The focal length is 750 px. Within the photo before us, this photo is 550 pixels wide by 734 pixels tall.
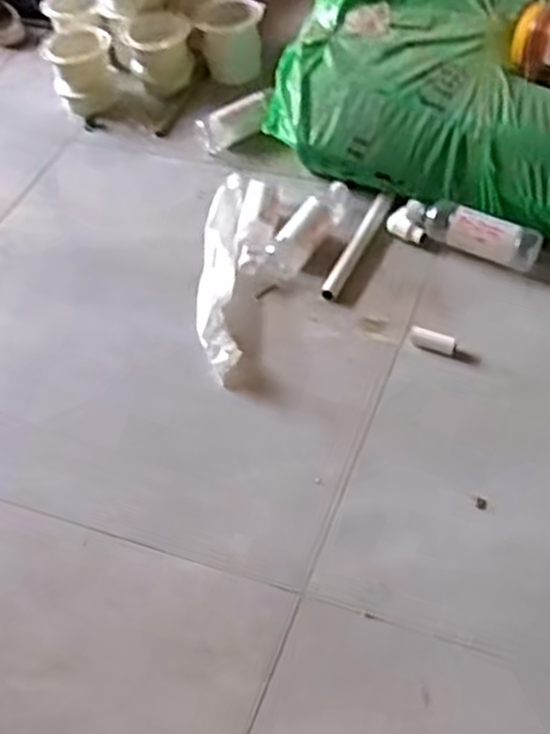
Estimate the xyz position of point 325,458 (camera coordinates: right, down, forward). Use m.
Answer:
(0.072, 0.133, 1.057)

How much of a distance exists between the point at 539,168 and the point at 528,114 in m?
0.08

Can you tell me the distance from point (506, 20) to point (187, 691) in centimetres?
116.5

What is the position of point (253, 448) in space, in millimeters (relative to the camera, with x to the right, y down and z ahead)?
(-30, 122, 1073)

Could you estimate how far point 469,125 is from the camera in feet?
4.18

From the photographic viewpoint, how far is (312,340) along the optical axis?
121.8cm

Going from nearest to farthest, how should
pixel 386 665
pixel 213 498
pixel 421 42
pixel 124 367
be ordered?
pixel 386 665
pixel 213 498
pixel 124 367
pixel 421 42

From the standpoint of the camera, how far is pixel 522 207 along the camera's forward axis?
4.181 feet

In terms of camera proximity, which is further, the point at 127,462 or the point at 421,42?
the point at 421,42

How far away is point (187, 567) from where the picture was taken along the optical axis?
0.95 metres

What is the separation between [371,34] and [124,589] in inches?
41.38

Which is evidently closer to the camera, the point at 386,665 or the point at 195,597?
the point at 386,665

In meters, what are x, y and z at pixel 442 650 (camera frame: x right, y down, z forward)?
(0.188, 0.318, 0.804)

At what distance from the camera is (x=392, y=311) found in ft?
4.07

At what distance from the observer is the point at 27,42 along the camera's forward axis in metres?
2.06

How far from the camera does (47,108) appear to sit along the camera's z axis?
174.2 cm

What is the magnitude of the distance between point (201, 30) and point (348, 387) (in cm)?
104.0

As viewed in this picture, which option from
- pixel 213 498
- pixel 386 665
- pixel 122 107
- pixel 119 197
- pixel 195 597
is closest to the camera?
pixel 386 665

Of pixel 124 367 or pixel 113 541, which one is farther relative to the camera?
pixel 124 367

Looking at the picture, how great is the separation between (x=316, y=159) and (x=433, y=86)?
0.24 m

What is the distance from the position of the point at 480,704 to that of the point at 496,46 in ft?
3.43

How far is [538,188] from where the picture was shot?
124.7cm

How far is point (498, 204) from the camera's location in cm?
129.1
